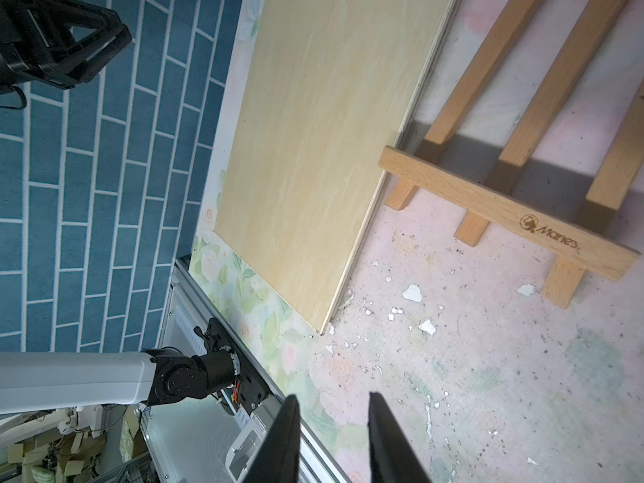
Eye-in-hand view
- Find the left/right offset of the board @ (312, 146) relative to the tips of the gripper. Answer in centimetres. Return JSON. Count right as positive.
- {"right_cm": -2.2}
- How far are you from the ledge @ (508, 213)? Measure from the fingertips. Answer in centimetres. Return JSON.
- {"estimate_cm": 18.9}
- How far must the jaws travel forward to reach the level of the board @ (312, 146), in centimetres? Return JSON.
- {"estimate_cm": 33.2}
